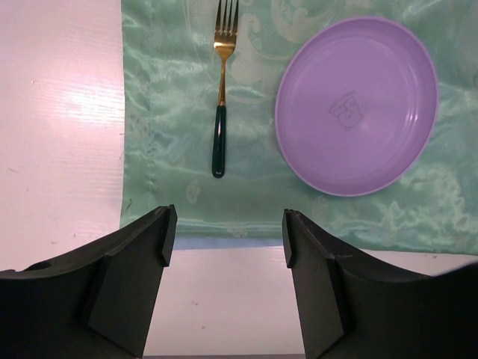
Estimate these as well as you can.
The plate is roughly 20.1 centimetres across.
